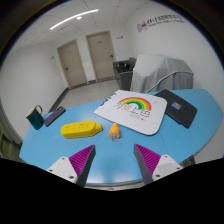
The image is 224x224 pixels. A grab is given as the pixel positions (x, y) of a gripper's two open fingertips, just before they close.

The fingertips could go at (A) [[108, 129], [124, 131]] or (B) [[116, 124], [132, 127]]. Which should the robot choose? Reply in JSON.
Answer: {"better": "A", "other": "slips"}

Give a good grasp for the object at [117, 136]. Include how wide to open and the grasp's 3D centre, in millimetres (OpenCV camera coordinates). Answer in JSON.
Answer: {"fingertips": [[106, 132], [124, 130]], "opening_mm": 60, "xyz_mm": [11, 68, 295]}

